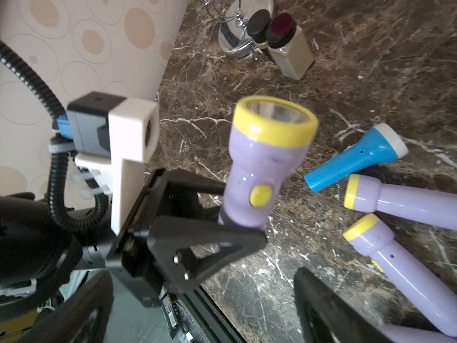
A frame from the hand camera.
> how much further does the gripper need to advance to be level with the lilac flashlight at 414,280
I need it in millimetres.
Approx. 77 millimetres
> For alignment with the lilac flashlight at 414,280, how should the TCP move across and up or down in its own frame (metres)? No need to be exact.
Right by 0.23 metres; down by 0.11 metres
